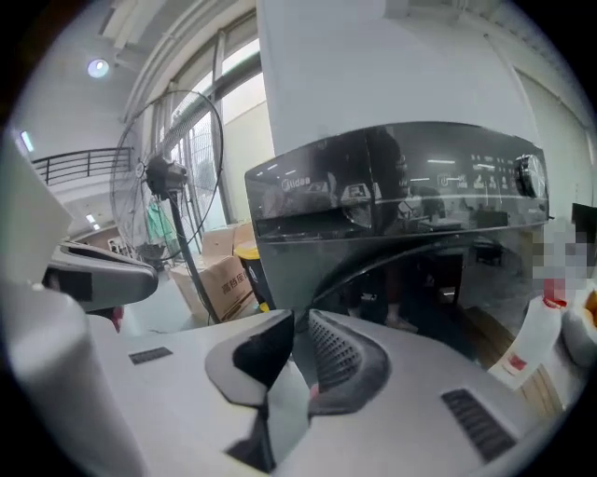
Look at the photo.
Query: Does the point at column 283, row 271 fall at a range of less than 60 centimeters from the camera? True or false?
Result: True.
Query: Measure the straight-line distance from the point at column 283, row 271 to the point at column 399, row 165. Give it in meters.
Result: 0.25 meters.
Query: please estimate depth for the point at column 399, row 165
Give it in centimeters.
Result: 14 centimeters.
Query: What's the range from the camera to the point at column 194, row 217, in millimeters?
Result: 2033 millimeters.
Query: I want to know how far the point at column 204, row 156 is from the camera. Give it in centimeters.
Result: 163 centimeters.
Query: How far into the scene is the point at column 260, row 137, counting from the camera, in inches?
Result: 52 inches.
